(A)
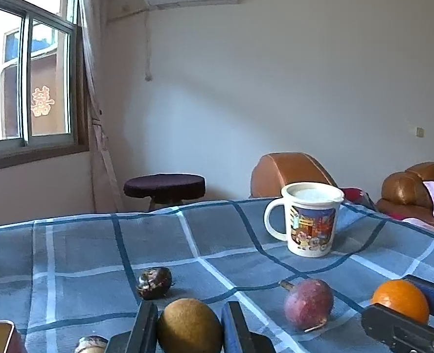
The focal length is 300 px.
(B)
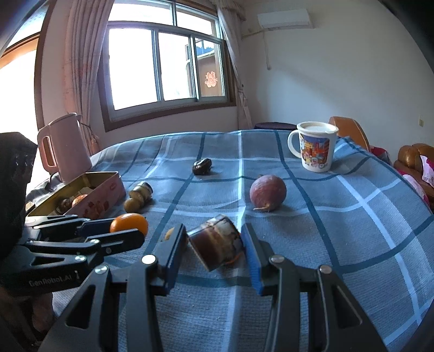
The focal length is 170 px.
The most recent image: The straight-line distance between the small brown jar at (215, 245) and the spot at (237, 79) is 255.3 cm.
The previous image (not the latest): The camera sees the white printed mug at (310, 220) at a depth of 42.2 cm.
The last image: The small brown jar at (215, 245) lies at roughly 10.1 cm from the camera.
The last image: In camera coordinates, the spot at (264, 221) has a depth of 20.1 cm.
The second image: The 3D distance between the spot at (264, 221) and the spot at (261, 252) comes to 12.4 cm.
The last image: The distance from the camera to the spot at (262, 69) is 200.9 cm.
